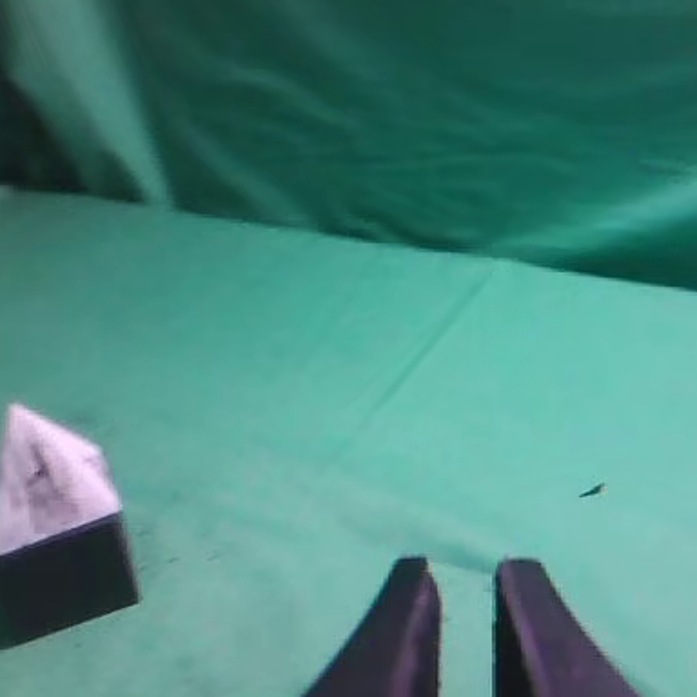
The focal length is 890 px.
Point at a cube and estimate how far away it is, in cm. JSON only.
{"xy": [60, 579], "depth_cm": 43.9}
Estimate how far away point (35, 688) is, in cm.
42.5
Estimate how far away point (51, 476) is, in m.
0.44
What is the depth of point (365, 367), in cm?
65.7
